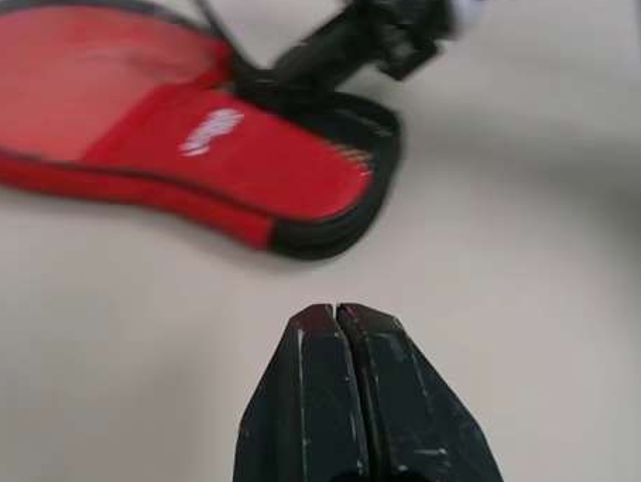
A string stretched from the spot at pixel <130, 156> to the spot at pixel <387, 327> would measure 0.206 meters.
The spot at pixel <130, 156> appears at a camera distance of 0.257 meters.
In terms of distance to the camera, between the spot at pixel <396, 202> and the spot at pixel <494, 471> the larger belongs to the spot at pixel <396, 202>.
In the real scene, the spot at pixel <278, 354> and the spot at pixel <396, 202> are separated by 0.202 meters, point to point.
